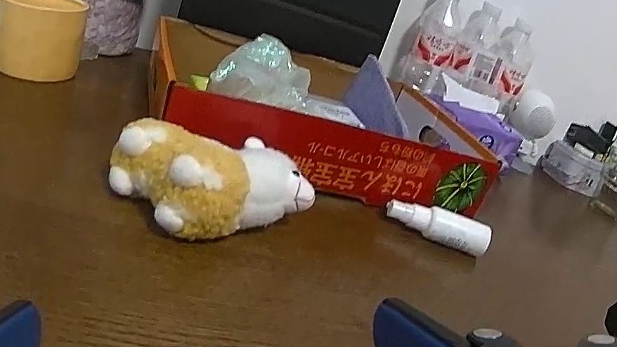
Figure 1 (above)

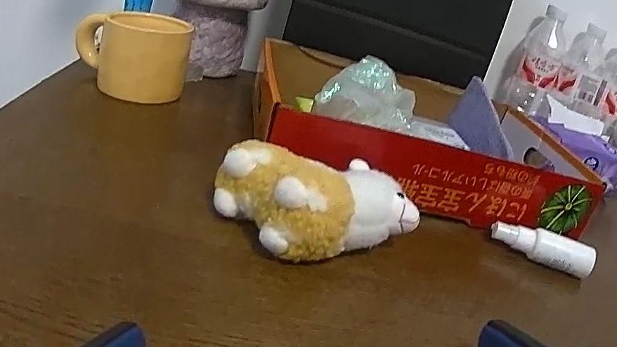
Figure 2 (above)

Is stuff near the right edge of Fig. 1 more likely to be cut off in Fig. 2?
yes
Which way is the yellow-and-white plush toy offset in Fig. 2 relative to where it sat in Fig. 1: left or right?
right
